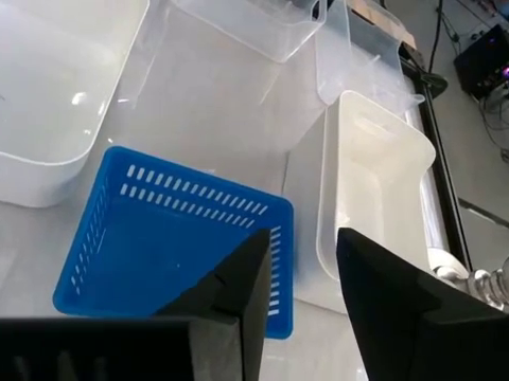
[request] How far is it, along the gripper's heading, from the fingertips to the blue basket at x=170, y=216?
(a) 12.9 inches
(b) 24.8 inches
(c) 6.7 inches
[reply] c
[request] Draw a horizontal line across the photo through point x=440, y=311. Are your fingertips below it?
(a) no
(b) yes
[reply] a
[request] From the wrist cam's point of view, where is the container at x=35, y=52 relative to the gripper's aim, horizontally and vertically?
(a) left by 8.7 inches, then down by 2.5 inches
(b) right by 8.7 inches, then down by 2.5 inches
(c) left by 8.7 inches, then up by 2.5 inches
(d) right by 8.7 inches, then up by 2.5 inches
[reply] c
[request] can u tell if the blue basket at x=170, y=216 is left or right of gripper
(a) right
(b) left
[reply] b
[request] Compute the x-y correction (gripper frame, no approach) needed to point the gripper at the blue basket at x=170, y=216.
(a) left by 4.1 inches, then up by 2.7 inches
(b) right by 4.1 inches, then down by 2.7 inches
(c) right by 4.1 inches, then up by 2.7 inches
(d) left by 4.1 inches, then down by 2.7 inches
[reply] d
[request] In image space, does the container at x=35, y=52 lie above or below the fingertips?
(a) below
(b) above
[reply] b
